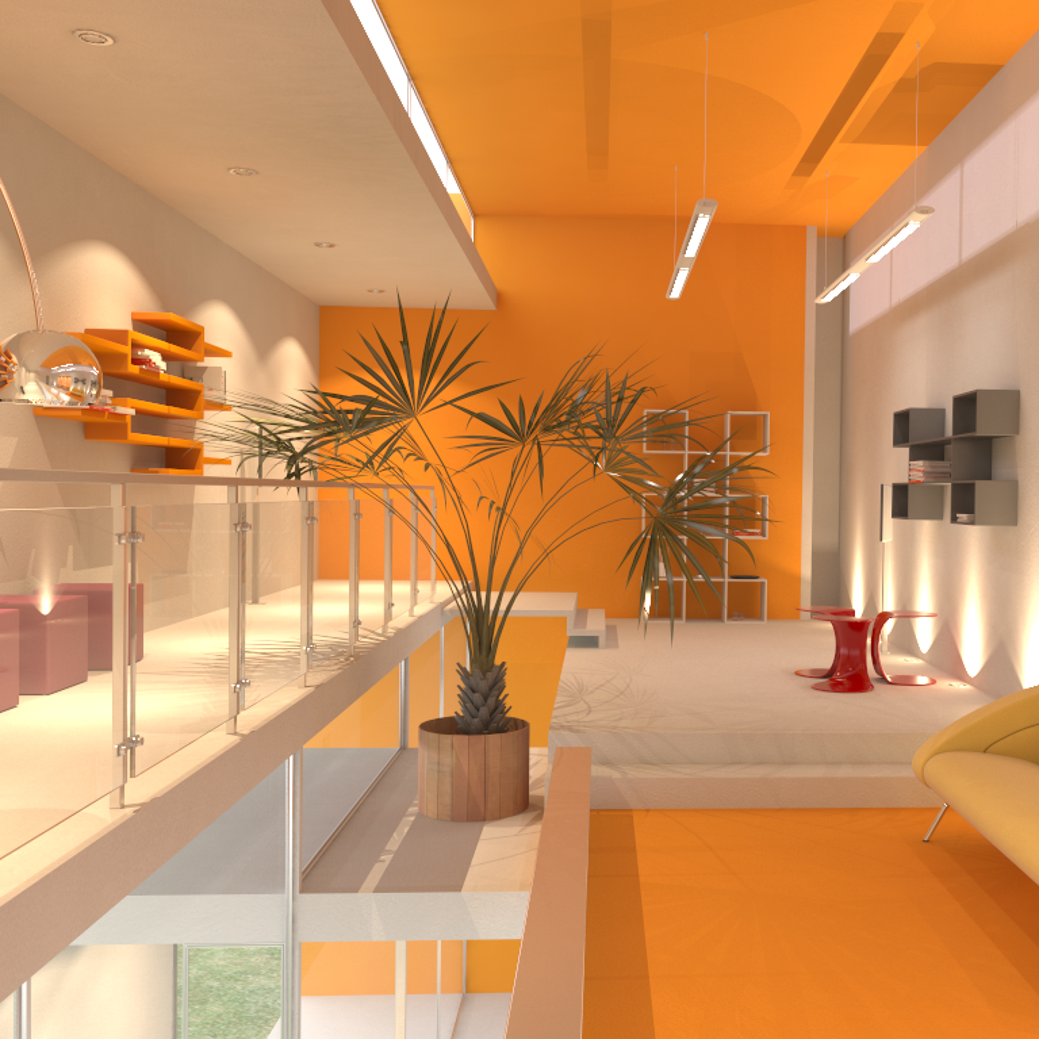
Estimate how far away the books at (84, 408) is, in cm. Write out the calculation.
Endpoints: (34, 411), (119, 408)
Real size ≈ 41.3 cm
Apparent size = √((119 − 34)² + (411 − 408)²) = 85 px
Focal length ≈ 1200 px
Distance = focal length × real size / apparent size = 1200 × 41.3 / 85 = 583.1 cm
